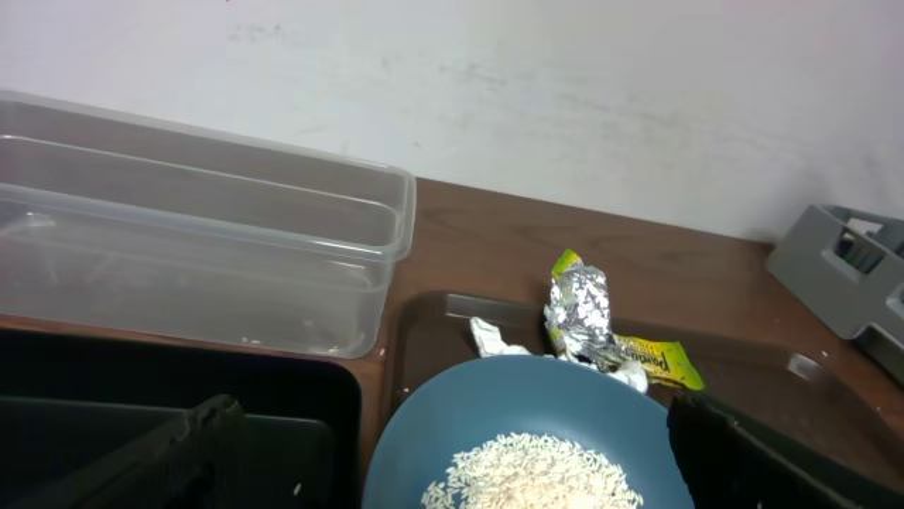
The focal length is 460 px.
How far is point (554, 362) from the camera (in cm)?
28.8
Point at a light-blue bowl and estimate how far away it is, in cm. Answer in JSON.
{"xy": [513, 393], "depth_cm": 28.8}
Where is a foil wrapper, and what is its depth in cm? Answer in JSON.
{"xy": [579, 313], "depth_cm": 36.4}
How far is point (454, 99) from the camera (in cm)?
56.5
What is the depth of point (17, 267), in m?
0.261
